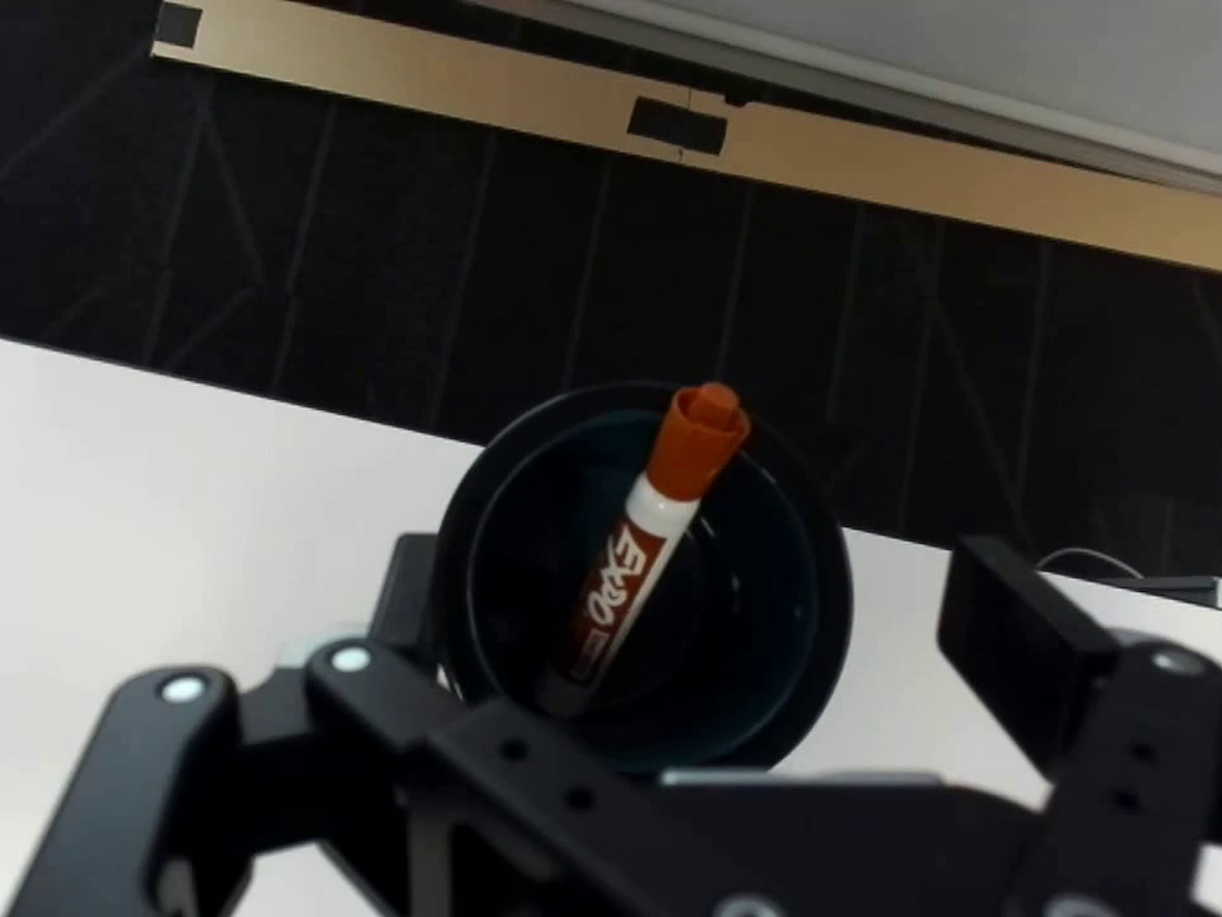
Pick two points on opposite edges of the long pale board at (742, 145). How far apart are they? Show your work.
True size ~ 9.9 cm
Opposite edges: (736, 175), (751, 103)
Apparent size = sqrt((751 - 736)**2 + (175 - 103)**2) = 74 px
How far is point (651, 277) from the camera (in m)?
1.149
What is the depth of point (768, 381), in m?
1.150
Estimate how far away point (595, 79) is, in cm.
117.4
